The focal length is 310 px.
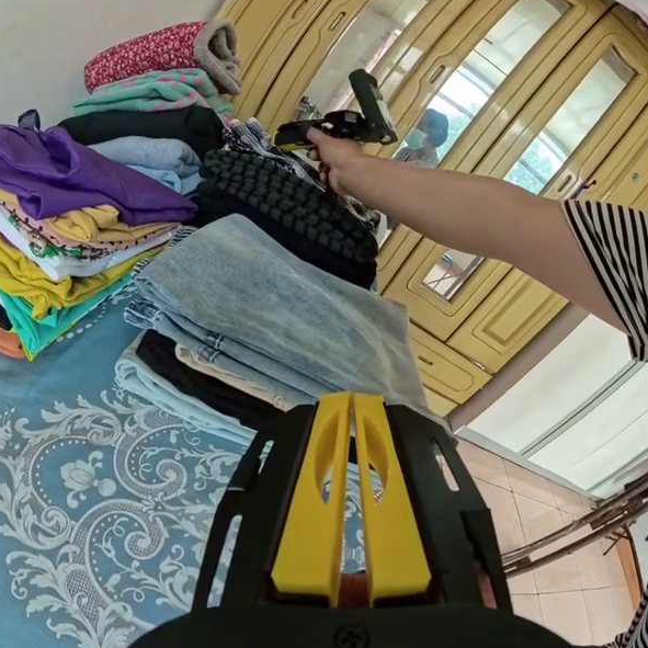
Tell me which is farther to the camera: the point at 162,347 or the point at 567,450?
the point at 567,450

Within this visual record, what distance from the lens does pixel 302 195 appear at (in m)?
0.58

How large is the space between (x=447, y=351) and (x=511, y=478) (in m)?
1.04

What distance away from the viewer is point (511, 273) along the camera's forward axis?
46.27 inches

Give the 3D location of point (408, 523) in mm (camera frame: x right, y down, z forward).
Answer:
(21, 48, 62)

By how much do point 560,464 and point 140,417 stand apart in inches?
100.31

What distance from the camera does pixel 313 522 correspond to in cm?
6.5

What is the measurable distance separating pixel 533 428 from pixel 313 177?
5.931 feet

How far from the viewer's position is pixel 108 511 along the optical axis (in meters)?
0.21

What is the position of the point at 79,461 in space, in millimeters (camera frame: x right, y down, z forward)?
(-255, 118, 238)

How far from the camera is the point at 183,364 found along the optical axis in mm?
302

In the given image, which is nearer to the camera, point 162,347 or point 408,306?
point 162,347

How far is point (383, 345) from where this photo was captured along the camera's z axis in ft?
1.53

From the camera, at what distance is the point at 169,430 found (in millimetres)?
316

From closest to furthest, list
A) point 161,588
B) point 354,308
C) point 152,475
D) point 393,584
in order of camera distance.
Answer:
point 393,584
point 161,588
point 152,475
point 354,308

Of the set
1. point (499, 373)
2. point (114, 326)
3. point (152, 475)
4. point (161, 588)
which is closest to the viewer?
point (161, 588)

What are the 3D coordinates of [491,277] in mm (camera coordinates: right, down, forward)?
(691, -226, 1197)

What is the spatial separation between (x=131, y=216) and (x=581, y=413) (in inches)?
84.88

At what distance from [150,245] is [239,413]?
303mm

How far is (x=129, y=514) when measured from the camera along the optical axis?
0.22 meters

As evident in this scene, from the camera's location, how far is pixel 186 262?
12.21 inches

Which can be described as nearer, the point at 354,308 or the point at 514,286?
the point at 354,308

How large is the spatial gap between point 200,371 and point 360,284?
425mm
